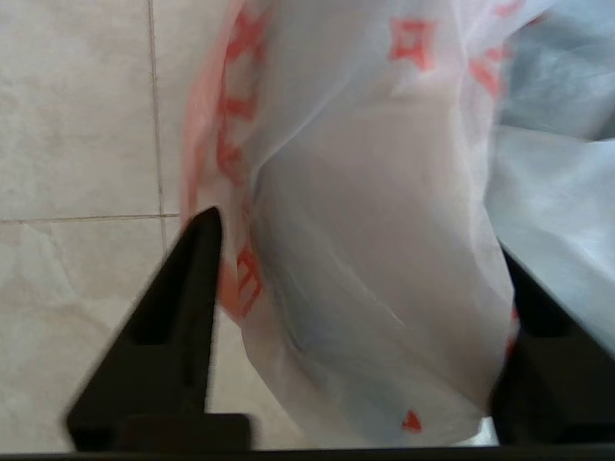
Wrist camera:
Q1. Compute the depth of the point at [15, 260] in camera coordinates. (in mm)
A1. 328

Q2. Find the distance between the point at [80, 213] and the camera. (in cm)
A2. 33

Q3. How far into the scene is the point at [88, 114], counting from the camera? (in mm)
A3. 316

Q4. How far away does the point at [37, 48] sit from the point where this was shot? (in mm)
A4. 294

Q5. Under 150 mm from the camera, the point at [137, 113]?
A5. no

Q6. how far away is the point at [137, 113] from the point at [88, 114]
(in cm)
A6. 4

